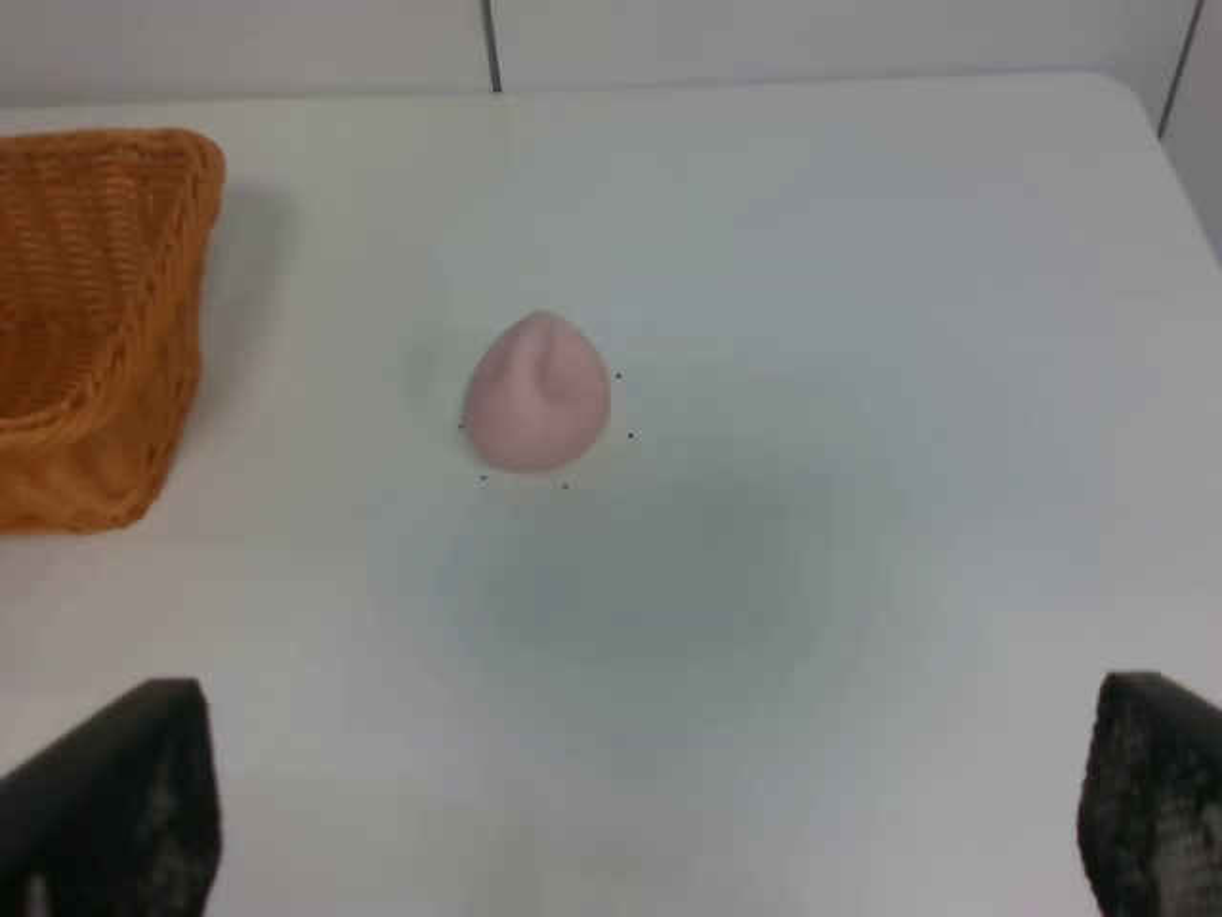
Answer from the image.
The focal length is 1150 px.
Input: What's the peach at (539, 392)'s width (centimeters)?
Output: About 6.8 centimeters, judging by the image.
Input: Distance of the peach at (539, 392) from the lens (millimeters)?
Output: Somewhere near 474 millimeters.
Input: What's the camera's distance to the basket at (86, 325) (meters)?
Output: Around 0.553 meters.
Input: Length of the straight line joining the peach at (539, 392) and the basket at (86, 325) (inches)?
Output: Approximately 9.3 inches.
